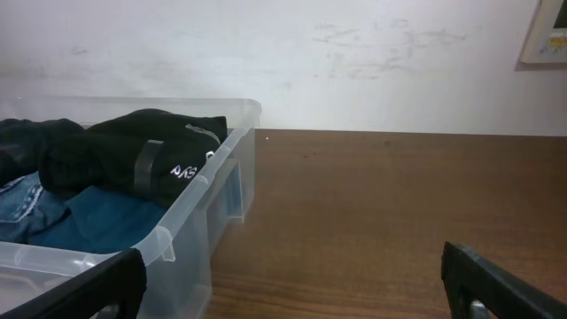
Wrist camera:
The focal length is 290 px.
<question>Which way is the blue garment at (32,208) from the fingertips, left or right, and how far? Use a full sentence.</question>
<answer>Measured left/right from the fingertips, the blue garment at (32,208) sits 21.2 cm left.</answer>
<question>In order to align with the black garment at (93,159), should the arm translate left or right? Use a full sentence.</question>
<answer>The black garment at (93,159) is positioned to the gripper's left.</answer>
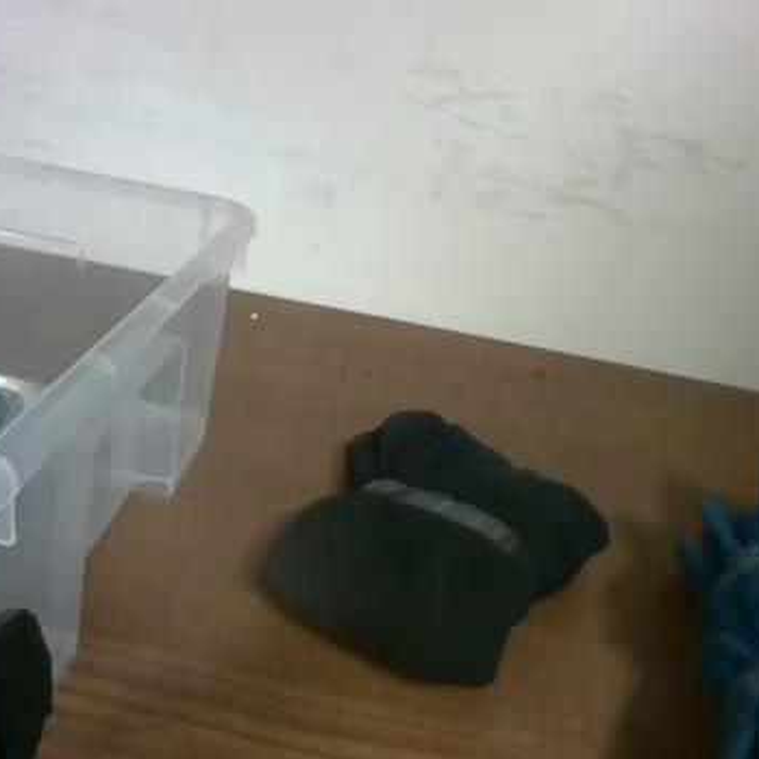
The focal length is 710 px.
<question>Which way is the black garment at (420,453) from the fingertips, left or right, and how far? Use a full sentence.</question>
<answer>Measured left/right from the fingertips, the black garment at (420,453) sits 1.9 cm right.</answer>
